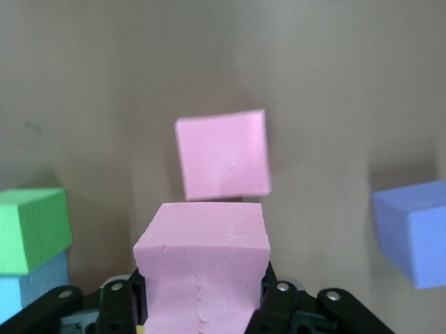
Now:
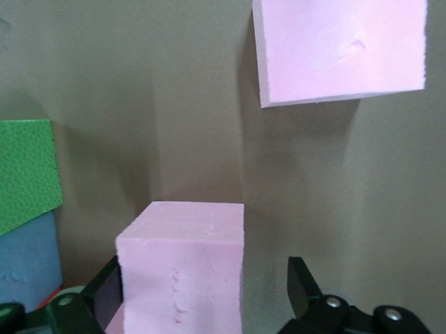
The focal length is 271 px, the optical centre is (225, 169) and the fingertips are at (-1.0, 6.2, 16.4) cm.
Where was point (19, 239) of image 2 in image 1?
[44, 269]
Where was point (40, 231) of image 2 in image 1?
[57, 264]
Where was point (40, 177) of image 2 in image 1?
[58, 227]
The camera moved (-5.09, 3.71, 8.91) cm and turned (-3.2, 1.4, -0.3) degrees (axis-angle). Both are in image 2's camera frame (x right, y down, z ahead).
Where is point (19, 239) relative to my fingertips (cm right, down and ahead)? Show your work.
In image 1: (44, 269)
Lens distortion: small
With the camera's turn undone = (44, 269) rotated by (3.2, -1.4, 0.3) degrees = (37, 253)
Shift in x = 37 - 19 = 18 px
Pixels from centre = 37 - 225 = -188 px
Depth = (focal length * move right - pixels from centre * move ahead) / shift = (271 * (-5.09) - (-188) * 8.91) / 18 = (-1379.39 - (-1675.08)) / 18 = 295.69 / 18 = 16.4 cm
Right of the camera ≈ -12.7 cm
Down from the camera ≈ 4.2 cm
From the fingertips = (right, down, depth) - fingertips = (-12.7, 4.2, 16.4) - (-1.0, 6.2, 16.4) = (-11.7, -2.0, 0.0) cm
Between the fingers? no
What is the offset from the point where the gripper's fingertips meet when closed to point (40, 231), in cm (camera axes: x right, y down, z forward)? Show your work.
In image 1: (57, 264)
Lens distortion: small, but the parallax is too slight for a reliable depth
Estimated depth ≈ 18.0 cm
Right of the camera = (x - centre x) * depth / focal length = (40 - 225) * 18.0 / 271 = -12.3 cm
Down from the camera = (y - centre y) * depth / focal length = (231 - 169) * 18.0 / 271 = 4.1 cm
From the fingertips = (right, down, depth) - fingertips = (-12.3, 4.1, 18.0) - (-1.0, 6.2, 16.4) = (-11.3, -2.1, 1.6) cm
Between the fingers? no
